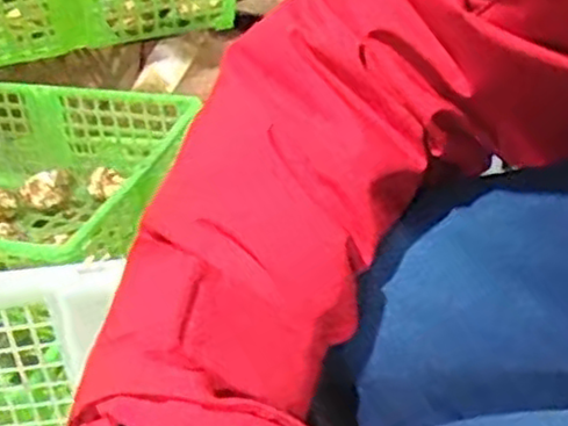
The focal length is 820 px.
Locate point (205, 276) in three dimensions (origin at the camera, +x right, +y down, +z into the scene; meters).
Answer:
(-0.027, 0.022, 0.281)

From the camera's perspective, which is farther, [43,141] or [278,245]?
[43,141]

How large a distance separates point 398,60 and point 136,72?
0.53 meters

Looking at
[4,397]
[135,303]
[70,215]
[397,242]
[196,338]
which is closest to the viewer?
[196,338]

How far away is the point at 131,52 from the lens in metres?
0.78

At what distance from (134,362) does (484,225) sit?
161mm

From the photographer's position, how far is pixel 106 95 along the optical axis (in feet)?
2.32

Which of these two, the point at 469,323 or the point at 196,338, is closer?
the point at 196,338

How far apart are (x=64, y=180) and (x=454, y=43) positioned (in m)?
0.51

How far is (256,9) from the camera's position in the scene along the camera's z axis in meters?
0.95

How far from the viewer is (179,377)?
0.27 metres

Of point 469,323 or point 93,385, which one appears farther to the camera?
point 469,323

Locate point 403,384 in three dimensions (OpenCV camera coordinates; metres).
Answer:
(0.048, 0.069, 0.338)

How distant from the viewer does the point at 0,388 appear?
0.56m

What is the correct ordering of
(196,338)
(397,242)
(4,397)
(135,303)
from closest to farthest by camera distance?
1. (196,338)
2. (135,303)
3. (397,242)
4. (4,397)

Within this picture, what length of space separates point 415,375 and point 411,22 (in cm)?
14.1

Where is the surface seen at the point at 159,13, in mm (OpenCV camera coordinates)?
(-117, -188, 758)

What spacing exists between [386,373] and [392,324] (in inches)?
0.79

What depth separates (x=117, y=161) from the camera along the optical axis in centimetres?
72.6

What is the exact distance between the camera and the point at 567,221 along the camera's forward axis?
1.132 feet

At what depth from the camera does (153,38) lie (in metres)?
0.77

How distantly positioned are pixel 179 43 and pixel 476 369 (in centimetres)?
54.1

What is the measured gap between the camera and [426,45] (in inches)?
12.30
